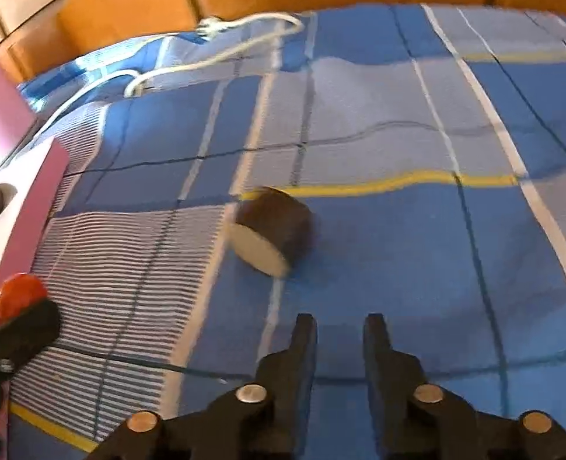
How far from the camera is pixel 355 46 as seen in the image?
302 millimetres

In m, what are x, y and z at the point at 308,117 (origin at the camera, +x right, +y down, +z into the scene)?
(0.017, -0.081, 0.249)

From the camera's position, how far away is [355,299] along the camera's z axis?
14.8 cm

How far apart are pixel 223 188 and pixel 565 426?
217mm

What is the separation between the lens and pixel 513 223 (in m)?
0.15

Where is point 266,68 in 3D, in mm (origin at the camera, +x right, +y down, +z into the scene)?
(-19, -148, 308)

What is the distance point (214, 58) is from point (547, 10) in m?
0.44

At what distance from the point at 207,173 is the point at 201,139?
44 mm

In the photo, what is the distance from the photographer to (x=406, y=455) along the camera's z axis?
0.06 meters

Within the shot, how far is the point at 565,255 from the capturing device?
0.411 ft

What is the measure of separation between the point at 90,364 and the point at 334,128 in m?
0.21

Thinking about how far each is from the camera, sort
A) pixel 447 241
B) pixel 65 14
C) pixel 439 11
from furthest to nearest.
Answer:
pixel 65 14
pixel 439 11
pixel 447 241

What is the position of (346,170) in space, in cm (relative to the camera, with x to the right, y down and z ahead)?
(3.7, -3.4, 20.4)

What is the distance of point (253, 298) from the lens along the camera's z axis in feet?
0.54

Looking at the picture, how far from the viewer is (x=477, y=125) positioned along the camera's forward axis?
0.655 feet

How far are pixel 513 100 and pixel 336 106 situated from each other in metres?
0.13

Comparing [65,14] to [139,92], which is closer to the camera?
[139,92]

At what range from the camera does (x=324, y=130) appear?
235 millimetres

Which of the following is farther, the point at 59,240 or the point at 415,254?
the point at 59,240

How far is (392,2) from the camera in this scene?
373mm

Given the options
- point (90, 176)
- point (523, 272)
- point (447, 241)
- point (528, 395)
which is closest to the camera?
point (528, 395)

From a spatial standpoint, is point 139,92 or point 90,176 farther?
point 139,92

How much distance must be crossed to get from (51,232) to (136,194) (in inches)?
3.43
